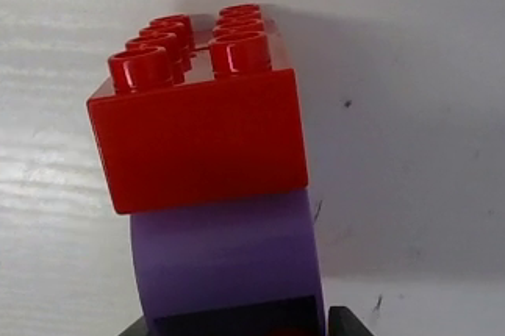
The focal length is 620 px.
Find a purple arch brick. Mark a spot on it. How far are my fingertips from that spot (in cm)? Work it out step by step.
Where the fingertips would meet: at (254, 316), depth ≈ 14.9 cm
Purple arch brick: at (227, 271), depth ≈ 10.5 cm
Ahead = object depth - fingertip depth = 10.5 - 14.9 = -4.4 cm
Right of the fingertips ≈ -0.3 cm
Down from the fingertips ≈ -1.3 cm
Total distance = sqrt(ahead^2 + right^2 + down^2) = sqrt((-4.4)^2 + (-0.3)^2 + (-1.3)^2) = 4.6 cm
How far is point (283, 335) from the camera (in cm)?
11.7
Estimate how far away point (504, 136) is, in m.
0.155
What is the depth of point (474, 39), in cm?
14.4
